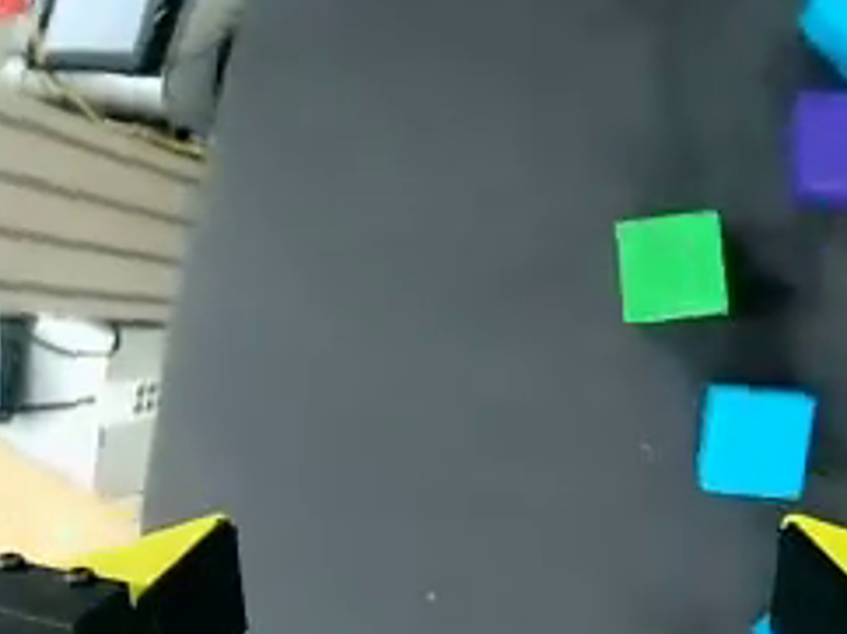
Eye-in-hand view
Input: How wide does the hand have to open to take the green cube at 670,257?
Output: 29 mm
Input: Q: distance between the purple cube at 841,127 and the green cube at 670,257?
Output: 66 mm
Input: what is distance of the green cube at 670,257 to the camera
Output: 210 mm
